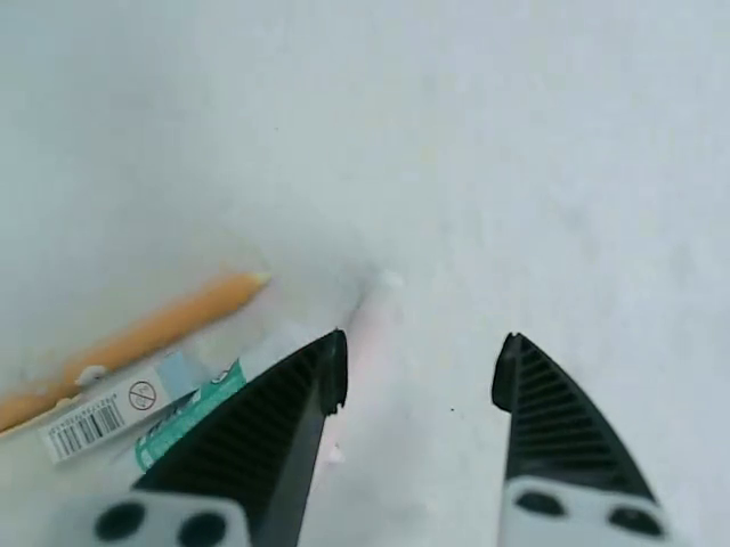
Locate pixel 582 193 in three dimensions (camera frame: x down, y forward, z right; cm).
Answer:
(-2.5, 17.6, 7.6)

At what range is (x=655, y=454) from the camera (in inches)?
6.98

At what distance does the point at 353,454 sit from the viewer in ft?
0.62

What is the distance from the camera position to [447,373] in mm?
185

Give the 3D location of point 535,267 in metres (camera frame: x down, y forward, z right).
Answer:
(0.000, 0.179, 0.061)

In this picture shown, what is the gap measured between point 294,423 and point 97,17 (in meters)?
0.18

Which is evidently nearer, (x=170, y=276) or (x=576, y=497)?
(x=576, y=497)

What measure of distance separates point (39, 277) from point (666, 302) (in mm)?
231

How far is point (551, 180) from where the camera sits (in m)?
0.18

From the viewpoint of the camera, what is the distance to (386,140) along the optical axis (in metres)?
0.18

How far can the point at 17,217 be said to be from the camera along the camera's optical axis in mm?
205

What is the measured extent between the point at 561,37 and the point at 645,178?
55 mm

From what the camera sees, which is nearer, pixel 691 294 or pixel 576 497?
pixel 576 497

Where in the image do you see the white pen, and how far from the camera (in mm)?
(364,319), 189 mm

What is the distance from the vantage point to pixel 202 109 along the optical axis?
193 millimetres

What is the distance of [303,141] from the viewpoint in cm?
18.9

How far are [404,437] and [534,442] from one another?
0.328 feet
